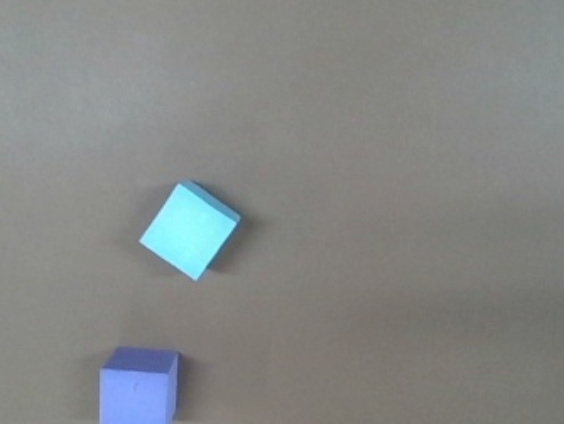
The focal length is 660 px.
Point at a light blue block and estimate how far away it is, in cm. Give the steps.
Position in the image: (193, 225)
Endpoints: (168, 260), (212, 196)
Size in pixels = √((212 − 168)² + (260 − 196)²) = 78 px
Actual size ≈ 6.5 cm
Depth = focal length × actual size / size in pixels = 660 × 6.5 / 78 = 55.0 cm
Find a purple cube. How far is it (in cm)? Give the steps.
Position in the image: (135, 374)
Endpoints: (101, 389), (177, 393)
Size in pixels = √((177 − 101)² + (393 − 389)²) = 76 px
Actual size ≈ 6.7 cm
Depth = focal length × actual size / size in pixels = 660 × 6.7 / 76 = 58.2 cm
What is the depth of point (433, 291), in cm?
60.5
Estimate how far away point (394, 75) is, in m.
0.576
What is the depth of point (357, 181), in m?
0.592
